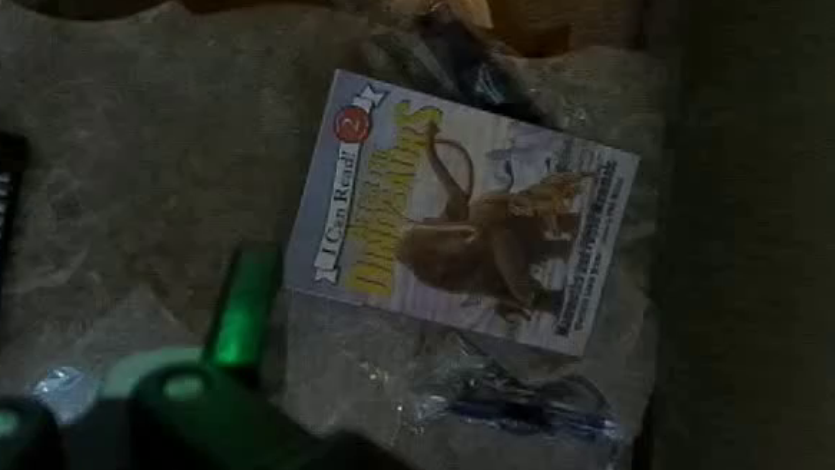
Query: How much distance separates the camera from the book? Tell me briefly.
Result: Roughly 0.741m from the viewpoint.
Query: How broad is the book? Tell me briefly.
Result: About 0.153m across.
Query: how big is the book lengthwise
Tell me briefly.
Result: About 0.230m, I think.
